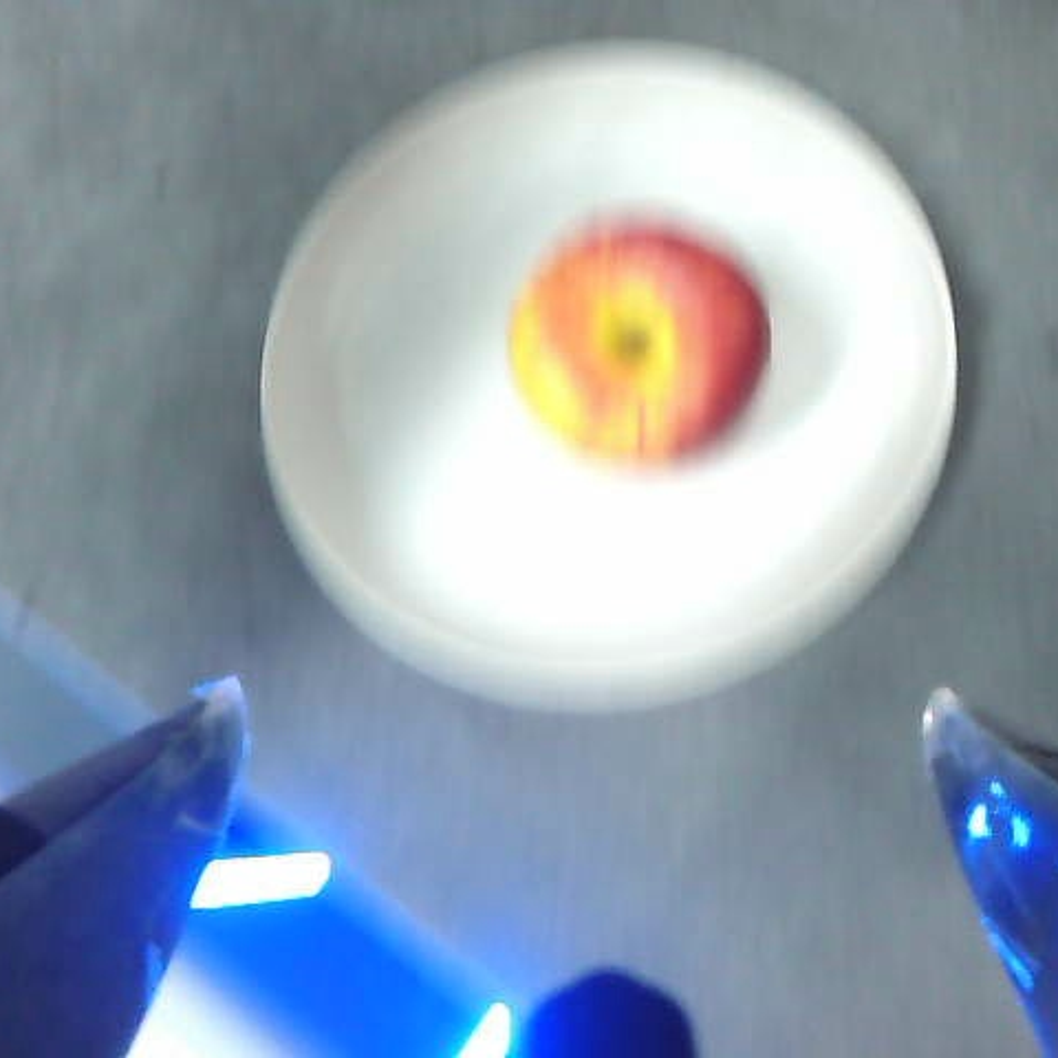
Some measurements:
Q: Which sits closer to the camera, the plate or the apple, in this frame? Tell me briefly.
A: The apple, it seems.
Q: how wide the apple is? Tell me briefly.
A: 62 mm wide.
